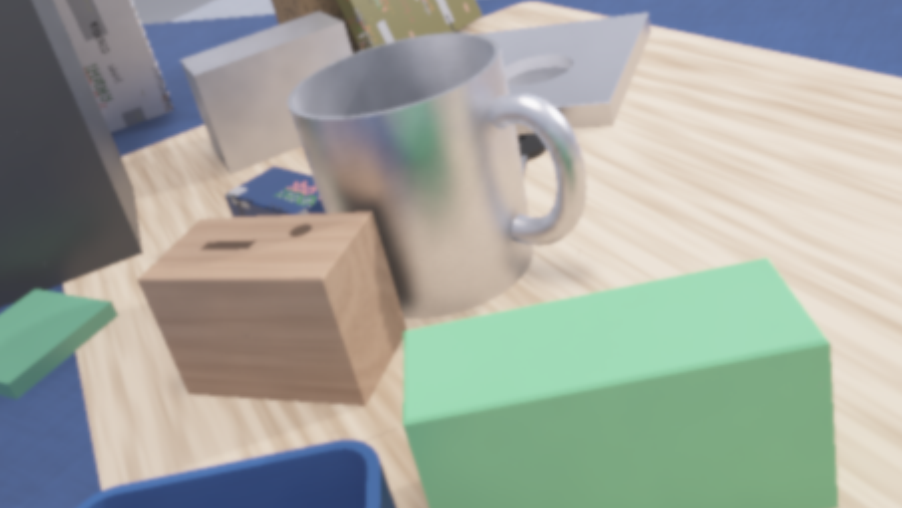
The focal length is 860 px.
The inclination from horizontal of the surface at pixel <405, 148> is 89°.
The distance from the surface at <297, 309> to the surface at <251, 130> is 0.224 meters.
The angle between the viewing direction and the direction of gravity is 60°.
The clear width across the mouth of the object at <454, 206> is 0.072 meters.
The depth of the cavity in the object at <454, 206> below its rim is 0.072 meters.
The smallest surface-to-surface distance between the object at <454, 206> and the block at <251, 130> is 0.136 meters.
